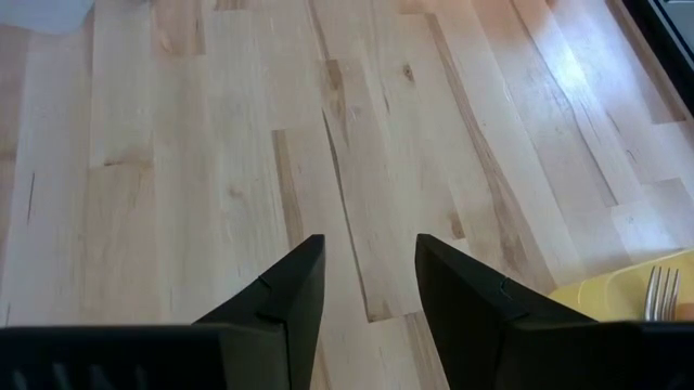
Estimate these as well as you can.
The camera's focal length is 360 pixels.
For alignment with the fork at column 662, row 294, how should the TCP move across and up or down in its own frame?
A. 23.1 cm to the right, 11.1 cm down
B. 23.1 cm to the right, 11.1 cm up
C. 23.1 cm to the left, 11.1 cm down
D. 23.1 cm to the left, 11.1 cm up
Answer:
A.
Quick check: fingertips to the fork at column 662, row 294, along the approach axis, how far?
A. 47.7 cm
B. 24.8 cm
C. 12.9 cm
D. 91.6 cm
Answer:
C.
